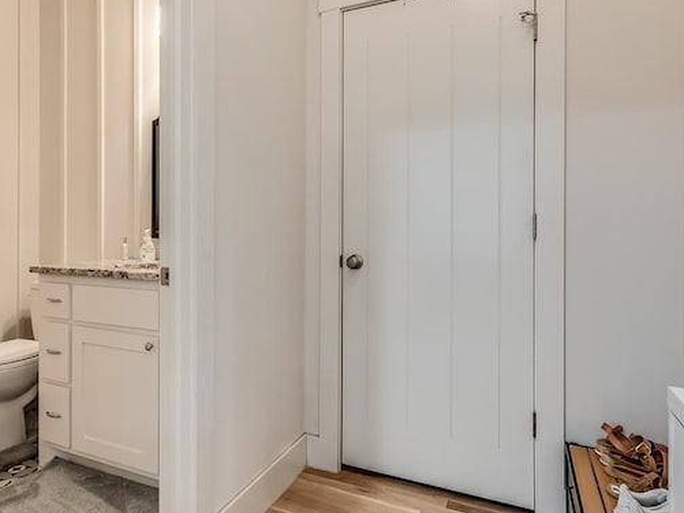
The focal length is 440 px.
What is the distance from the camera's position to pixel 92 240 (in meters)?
2.45

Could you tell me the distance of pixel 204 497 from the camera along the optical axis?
1.31 meters

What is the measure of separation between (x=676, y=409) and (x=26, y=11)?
3.48 meters

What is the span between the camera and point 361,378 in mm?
1962

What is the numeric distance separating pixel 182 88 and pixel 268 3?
68 centimetres

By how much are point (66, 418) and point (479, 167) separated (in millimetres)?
1946

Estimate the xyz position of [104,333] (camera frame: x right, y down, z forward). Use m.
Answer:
(-0.92, 0.30, 1.63)

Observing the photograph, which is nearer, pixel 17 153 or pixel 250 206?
pixel 250 206

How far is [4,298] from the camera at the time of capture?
242 centimetres

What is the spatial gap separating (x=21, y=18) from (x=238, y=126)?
2101mm

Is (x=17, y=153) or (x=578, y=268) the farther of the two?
(x=17, y=153)

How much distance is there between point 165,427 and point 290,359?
0.68 m

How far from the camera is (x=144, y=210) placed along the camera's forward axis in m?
2.34

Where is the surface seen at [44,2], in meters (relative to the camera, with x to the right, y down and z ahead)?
(-1.85, -1.58, 2.53)

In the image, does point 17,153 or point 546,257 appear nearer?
point 546,257

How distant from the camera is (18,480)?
1.71 meters

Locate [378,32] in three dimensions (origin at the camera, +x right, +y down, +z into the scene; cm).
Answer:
(15, -96, 187)

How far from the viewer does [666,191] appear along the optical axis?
1537mm

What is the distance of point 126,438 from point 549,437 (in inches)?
61.6

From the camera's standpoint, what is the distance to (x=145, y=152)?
2.33 meters

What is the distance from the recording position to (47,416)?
5.81ft
